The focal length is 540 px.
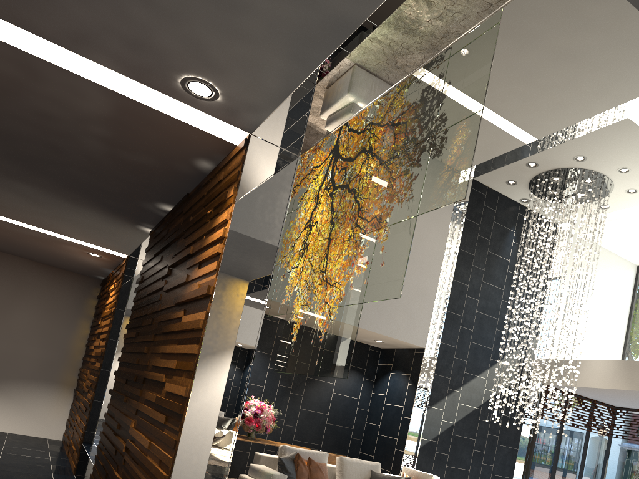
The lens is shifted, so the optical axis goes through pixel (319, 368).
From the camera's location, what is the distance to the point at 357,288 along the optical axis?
13.3 feet

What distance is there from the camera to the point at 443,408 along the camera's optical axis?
366 inches

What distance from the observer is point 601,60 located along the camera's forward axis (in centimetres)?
610

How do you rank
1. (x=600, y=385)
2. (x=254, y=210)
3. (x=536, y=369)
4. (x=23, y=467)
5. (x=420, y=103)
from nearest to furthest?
(x=254, y=210)
(x=420, y=103)
(x=23, y=467)
(x=536, y=369)
(x=600, y=385)

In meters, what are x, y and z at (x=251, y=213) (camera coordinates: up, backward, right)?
(0.86, -2.98, -0.38)

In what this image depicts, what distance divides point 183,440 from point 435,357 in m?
6.89

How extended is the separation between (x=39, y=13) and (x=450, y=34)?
5.72 ft

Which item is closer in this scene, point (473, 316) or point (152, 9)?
point (152, 9)

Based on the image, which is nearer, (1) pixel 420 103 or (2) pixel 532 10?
(1) pixel 420 103

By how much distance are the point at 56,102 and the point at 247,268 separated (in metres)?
1.48

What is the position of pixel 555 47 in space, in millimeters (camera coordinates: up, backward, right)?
(3617, -6048, 2655)

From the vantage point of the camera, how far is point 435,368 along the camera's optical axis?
361 inches

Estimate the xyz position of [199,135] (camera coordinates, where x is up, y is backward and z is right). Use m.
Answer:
(1.35, -3.11, -0.69)

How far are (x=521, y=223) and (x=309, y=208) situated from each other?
6.28 metres

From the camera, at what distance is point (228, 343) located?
2.95 m

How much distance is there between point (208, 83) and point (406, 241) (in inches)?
63.6

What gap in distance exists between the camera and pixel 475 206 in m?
9.49

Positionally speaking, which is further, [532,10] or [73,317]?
[73,317]

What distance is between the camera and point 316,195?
515 cm

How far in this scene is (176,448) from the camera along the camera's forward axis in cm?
283

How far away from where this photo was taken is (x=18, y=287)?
8.67 metres

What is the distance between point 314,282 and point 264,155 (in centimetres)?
180

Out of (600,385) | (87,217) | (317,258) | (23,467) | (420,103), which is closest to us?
(420,103)
